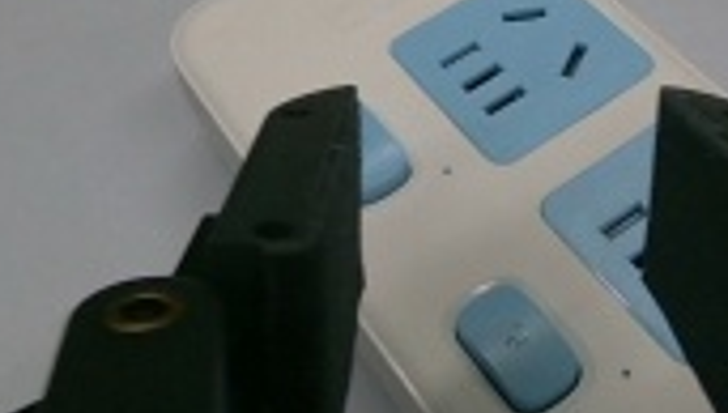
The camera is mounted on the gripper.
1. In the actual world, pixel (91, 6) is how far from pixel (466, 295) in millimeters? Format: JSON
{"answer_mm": 131}
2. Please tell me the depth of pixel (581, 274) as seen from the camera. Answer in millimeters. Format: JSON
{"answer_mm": 131}
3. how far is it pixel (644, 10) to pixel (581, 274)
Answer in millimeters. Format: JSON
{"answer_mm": 85}
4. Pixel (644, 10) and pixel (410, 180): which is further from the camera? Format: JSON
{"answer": "pixel (644, 10)"}
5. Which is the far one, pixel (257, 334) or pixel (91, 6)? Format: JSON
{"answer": "pixel (91, 6)"}
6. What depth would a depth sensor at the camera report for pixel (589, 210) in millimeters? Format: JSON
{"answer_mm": 136}
